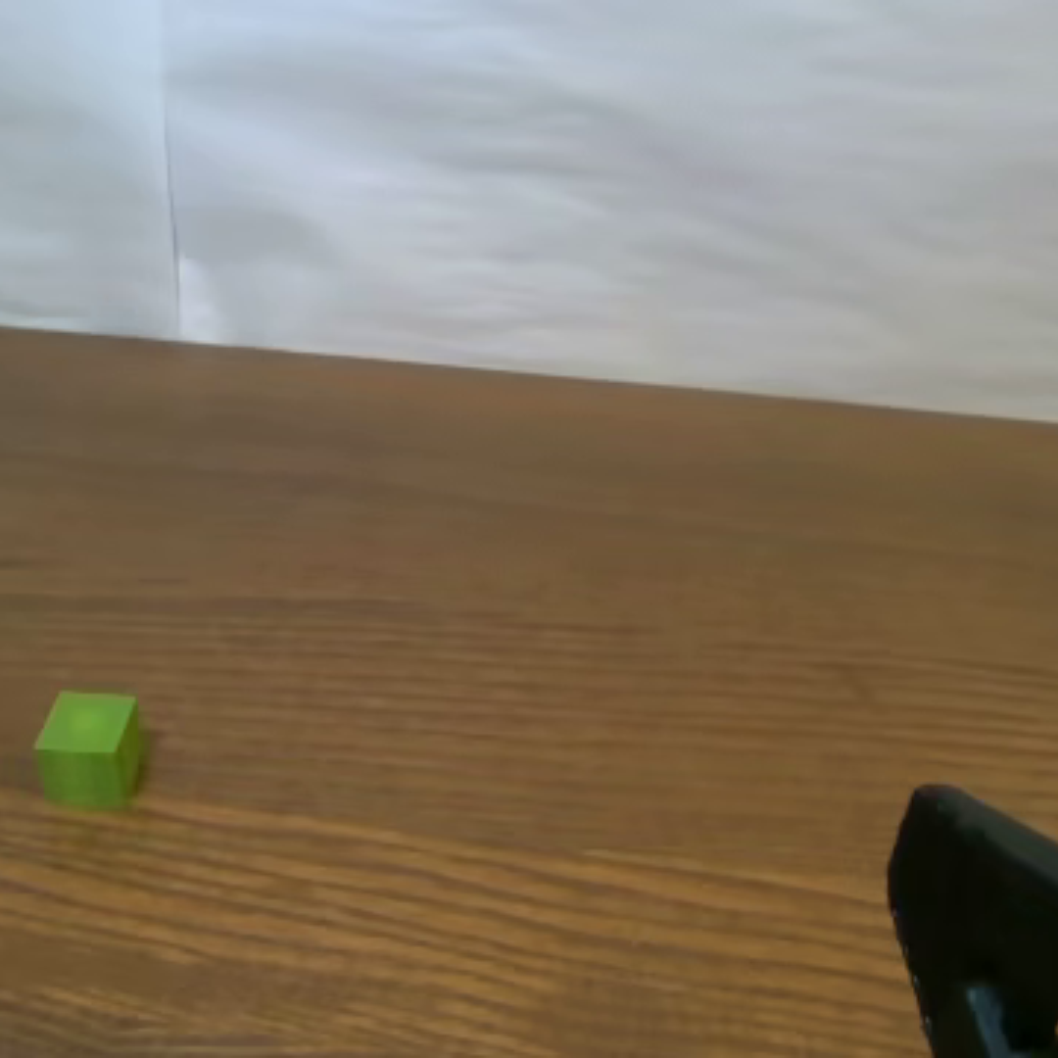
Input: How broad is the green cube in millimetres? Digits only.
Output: 33
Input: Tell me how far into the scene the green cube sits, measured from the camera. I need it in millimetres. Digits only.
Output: 307
